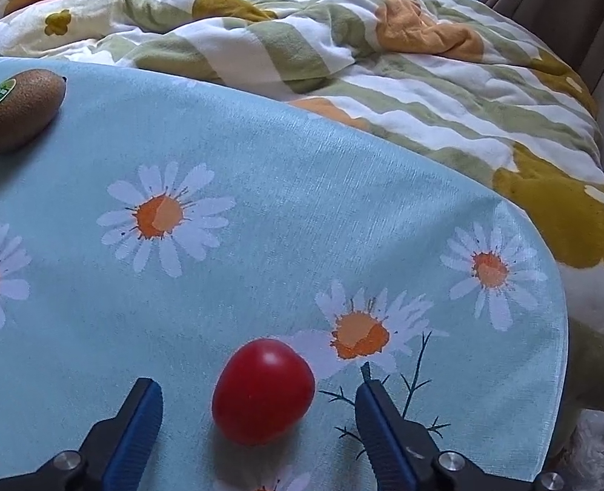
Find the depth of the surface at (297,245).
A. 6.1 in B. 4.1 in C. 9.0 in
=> A
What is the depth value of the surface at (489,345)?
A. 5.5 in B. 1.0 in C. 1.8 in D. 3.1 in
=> A
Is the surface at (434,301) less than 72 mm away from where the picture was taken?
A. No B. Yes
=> A
